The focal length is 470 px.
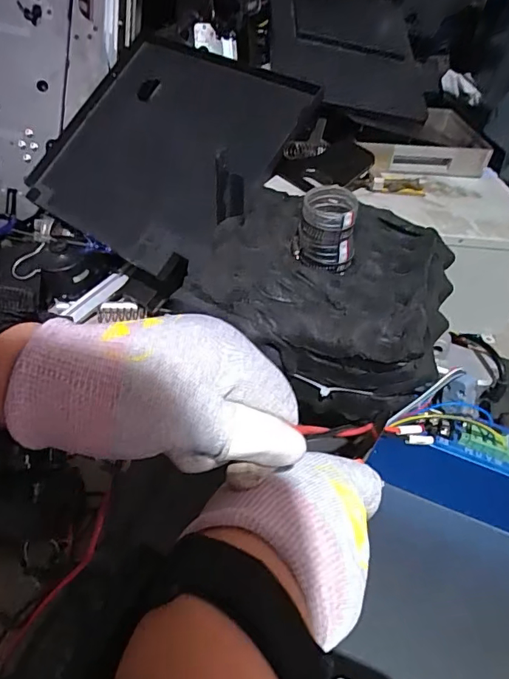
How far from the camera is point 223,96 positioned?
0.854m

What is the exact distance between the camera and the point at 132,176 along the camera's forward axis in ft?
2.808

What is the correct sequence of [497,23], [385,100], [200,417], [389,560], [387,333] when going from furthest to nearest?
[497,23] → [385,100] → [389,560] → [387,333] → [200,417]

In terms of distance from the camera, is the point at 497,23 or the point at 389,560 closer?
the point at 389,560

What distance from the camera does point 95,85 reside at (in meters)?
0.869

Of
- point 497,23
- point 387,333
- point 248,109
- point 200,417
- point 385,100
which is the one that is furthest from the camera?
point 497,23

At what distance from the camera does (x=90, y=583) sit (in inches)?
13.19

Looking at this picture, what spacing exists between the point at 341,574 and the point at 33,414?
0.465ft

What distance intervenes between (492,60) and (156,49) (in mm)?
944

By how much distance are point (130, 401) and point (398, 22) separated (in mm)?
1050

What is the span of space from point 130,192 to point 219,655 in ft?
2.705

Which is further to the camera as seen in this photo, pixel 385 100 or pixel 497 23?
pixel 497 23

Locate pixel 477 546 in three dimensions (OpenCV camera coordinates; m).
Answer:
(0.183, 0.170, 0.387)

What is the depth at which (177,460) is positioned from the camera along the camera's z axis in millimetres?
202

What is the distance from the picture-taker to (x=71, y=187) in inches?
32.56

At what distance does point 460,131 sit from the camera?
90.5cm

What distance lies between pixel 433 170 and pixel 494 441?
601mm

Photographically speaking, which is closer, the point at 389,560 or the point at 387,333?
the point at 387,333

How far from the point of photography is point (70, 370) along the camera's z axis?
0.568 feet

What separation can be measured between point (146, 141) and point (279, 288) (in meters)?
0.639

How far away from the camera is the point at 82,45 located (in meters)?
0.858

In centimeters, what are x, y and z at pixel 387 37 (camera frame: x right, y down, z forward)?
(25.9, -58.9, 92.0)

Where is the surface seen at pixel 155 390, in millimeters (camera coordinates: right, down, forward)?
(-36, 19, 173)
